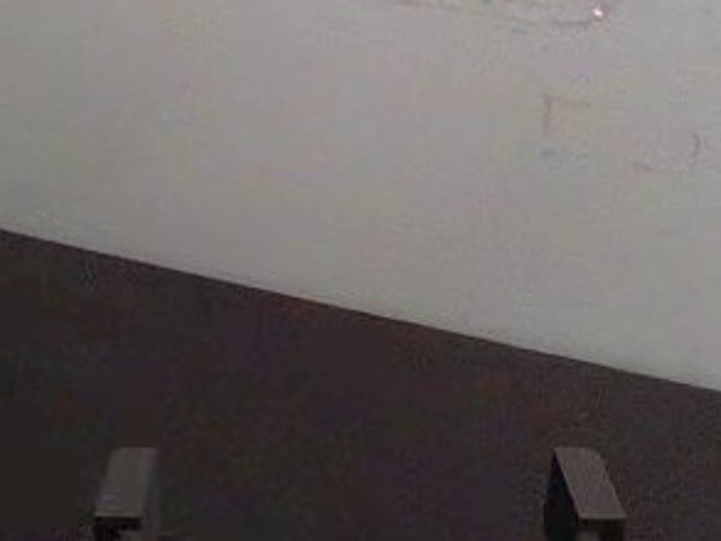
Operator: From this vantage point, how far off is point [552, 335]? Give it in inches. A rough figure will do. Digits only.
Robot: 18
Operator: Point [473, 281] closer than point [126, 409]? Return a boolean.
Robot: False
Operator: Between point [126, 409] and point [490, 313], what's the distance? Give it in inches. A rough figure will do. Digits only.
Robot: 7
Operator: What distance is point [490, 313] from the camera at? Give it in inches. A rough figure will do. Digits only.
Robot: 18
Operator: Quick one: depth of point [190, 463]? Give it in inches. A rough figure will do. Digits only.
Robot: 14
Operator: Estimate depth: point [709, 178]. Give it in inches. A rough figure will do. Digits only.
Robot: 16
Operator: how far point [673, 104] from point [552, 335]
Give it in inches. A rough figure will do. Digits only.
Robot: 5
